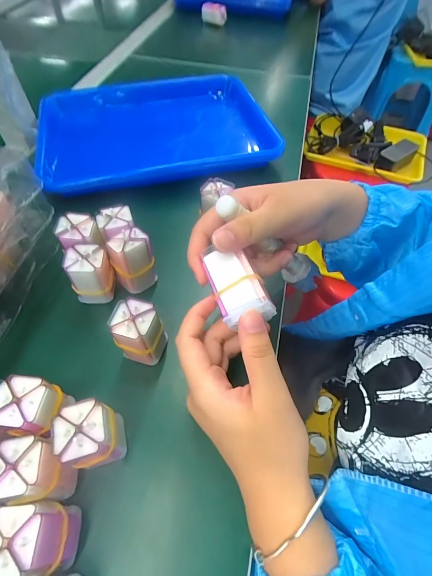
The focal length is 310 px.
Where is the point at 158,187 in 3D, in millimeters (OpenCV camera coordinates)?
(-81, -140, 427)

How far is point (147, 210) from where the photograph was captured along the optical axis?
0.432 meters

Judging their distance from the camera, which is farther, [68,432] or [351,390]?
[351,390]

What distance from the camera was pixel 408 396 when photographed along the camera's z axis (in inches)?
7.62

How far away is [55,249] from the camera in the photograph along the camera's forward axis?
0.317m

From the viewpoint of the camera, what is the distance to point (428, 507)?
0.130 m

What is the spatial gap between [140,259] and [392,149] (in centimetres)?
88.5

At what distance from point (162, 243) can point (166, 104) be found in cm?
25.8

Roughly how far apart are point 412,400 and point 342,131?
3.019 ft

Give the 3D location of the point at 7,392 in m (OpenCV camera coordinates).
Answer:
(-0.141, 0.071, 0.208)

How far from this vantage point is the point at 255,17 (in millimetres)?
857

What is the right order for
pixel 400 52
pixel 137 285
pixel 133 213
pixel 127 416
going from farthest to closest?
pixel 400 52
pixel 133 213
pixel 137 285
pixel 127 416

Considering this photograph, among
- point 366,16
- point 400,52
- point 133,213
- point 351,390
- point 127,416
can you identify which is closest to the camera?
point 351,390

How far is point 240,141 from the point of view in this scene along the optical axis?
47.7 centimetres

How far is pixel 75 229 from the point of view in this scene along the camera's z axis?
0.965 feet

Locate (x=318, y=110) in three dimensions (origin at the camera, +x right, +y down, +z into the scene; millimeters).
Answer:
(363, -627, 1083)

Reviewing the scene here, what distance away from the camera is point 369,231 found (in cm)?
26.4

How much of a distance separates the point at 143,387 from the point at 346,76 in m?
1.254

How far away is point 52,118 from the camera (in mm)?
482

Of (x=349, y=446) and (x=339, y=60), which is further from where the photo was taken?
(x=339, y=60)

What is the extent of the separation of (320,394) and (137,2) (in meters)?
1.772

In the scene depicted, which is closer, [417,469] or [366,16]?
[417,469]

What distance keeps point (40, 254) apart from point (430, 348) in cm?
35.2
